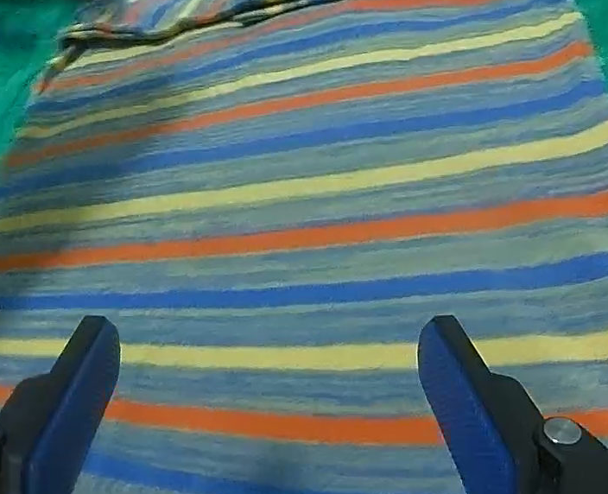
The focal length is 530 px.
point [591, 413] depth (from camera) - 13.6 centimetres
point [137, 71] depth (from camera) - 32.5 centimetres
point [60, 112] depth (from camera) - 32.8 centimetres
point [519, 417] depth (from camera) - 8.2 centimetres
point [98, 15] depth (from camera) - 40.1 centimetres
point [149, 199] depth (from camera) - 24.5 centimetres
